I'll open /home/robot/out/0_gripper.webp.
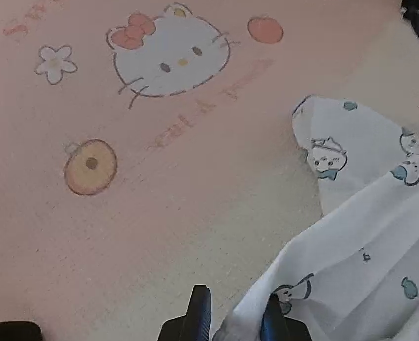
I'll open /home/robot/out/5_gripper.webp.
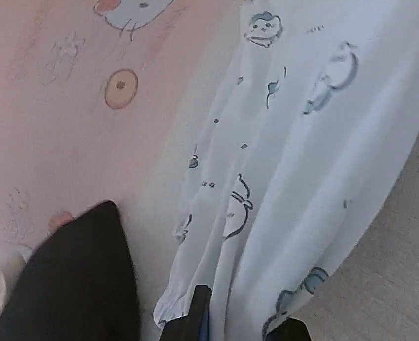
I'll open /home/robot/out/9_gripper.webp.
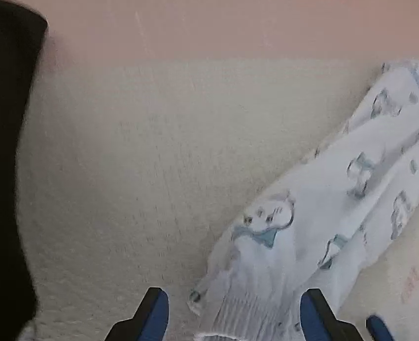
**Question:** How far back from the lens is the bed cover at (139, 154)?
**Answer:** 20.1 cm

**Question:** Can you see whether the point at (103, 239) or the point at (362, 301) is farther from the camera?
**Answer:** the point at (362, 301)

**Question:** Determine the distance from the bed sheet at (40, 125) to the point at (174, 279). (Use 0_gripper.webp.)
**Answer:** 25.1 cm

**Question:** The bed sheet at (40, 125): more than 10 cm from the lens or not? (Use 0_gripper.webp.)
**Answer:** yes

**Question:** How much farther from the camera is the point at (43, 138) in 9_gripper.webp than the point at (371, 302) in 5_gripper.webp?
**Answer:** 3.7 cm

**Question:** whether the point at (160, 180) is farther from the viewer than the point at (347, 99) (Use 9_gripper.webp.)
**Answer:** no

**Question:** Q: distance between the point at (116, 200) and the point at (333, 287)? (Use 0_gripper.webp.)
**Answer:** 24.2 cm

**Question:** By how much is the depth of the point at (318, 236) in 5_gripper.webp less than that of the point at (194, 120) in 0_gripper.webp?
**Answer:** 26.5 cm

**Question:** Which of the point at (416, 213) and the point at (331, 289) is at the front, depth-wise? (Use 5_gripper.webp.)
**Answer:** the point at (416, 213)

